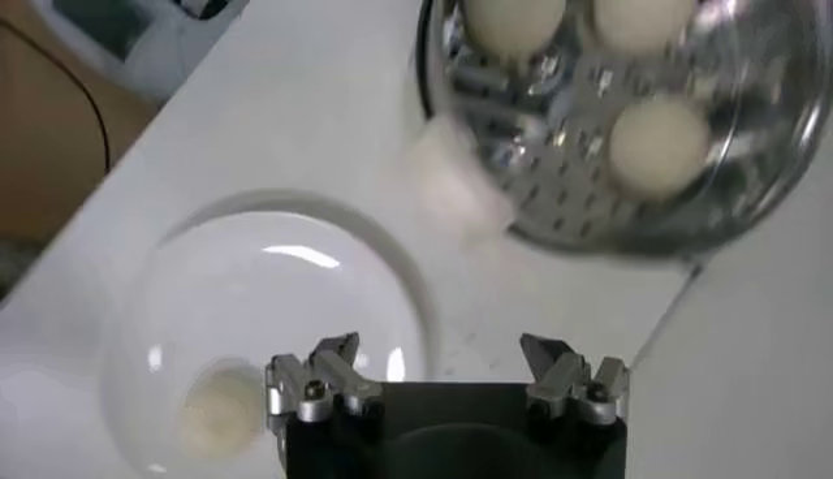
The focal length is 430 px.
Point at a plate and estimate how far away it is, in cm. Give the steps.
Position in the image: (264, 281)
Opposite edges: (110, 432), (377, 256)
Span in the image = sqrt((377 - 110)**2 + (432 - 256)**2) = 320 px
Physical span ~ 32.3 cm
Distance = focal length * physical span / span in the image = 430 * 32.3 / 320 = 43.4 cm
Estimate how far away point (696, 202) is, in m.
0.356
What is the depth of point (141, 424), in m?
0.437
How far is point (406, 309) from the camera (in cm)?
48.3
